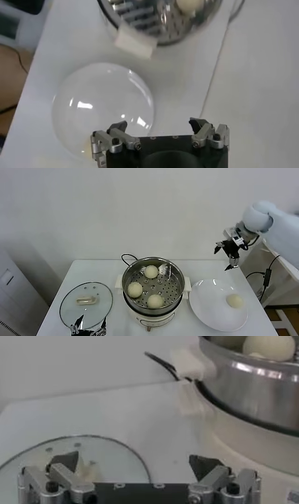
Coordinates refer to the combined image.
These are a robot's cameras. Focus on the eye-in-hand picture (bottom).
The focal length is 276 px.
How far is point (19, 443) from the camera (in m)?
0.560
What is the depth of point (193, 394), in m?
0.384
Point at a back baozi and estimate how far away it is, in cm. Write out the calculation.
Location: (268, 341)
Edges: (247, 336), (295, 347)
Apparent size = √((295 − 247)² + (347 − 336)²) = 49 px
Actual size ≈ 7.1 cm
Distance from the camera = focal length × actual size / apparent size = 276 × 7.1 / 49 = 40.0 cm
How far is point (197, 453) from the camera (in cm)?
47.9
